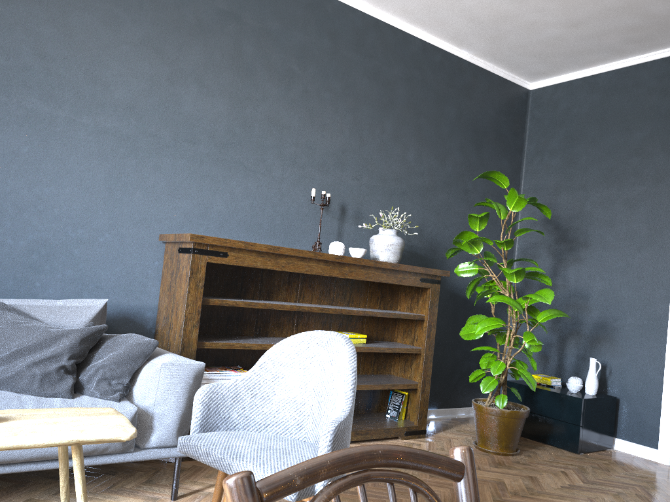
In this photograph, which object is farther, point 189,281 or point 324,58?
point 324,58

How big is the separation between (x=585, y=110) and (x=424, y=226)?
172 cm

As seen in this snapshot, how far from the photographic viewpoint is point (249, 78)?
11.9 ft

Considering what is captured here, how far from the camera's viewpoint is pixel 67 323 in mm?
2689

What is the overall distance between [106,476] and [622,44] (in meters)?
4.44

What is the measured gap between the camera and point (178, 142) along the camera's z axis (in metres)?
3.36

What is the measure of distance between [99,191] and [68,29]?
2.76 feet

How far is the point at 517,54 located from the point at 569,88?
2.07 feet

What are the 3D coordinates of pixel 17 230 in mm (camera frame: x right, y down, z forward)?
(-1581, -149, 2894)

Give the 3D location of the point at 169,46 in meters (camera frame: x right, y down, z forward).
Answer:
(-0.94, -1.22, 3.32)

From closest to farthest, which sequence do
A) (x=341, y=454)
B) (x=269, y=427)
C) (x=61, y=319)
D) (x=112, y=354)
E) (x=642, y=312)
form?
1. (x=341, y=454)
2. (x=269, y=427)
3. (x=112, y=354)
4. (x=61, y=319)
5. (x=642, y=312)

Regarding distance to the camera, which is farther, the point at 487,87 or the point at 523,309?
the point at 487,87

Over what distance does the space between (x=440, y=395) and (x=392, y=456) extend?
4246mm

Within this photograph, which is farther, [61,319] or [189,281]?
[189,281]

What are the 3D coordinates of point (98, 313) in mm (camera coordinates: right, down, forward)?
(-1147, 258, 2813)

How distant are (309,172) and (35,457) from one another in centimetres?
241

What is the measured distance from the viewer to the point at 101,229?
3.13 metres

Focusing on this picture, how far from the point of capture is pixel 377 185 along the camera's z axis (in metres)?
4.26

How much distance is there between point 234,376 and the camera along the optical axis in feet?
10.4

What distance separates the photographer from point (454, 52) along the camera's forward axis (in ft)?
15.4

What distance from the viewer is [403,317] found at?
154 inches

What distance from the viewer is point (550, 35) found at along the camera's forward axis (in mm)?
4306

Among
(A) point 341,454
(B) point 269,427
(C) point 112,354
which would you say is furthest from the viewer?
(C) point 112,354
